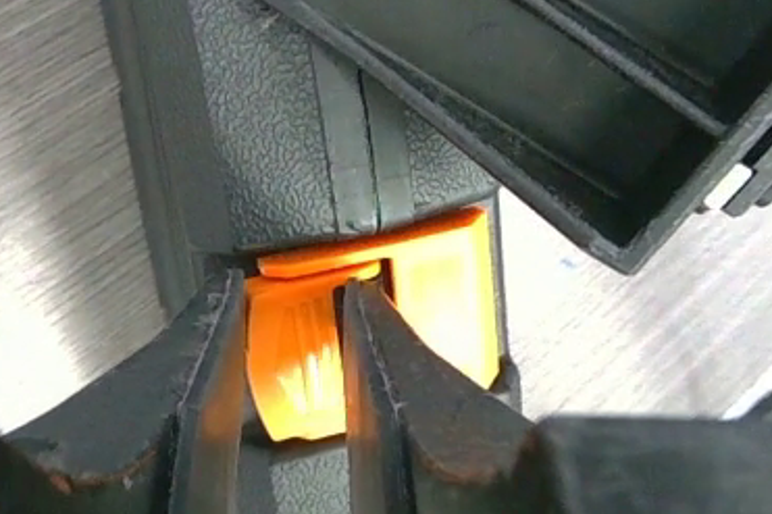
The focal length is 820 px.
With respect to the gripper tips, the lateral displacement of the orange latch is 2.7 centimeters to the right.
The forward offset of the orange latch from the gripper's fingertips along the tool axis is 0.8 centimeters.
